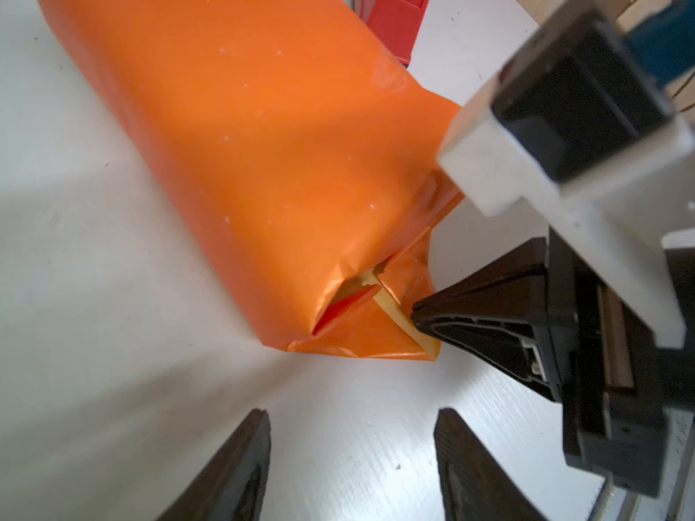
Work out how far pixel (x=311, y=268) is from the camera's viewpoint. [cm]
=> Approximately 10.5cm.
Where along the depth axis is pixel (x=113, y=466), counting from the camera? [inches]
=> Roughly 5.0in from the viewpoint.
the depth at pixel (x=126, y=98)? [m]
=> 0.126m.
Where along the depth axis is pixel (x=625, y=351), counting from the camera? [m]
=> The depth is 0.103m.
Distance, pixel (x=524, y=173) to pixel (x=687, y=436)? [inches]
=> Close to 12.7in.
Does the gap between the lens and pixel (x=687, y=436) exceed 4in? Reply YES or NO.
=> YES
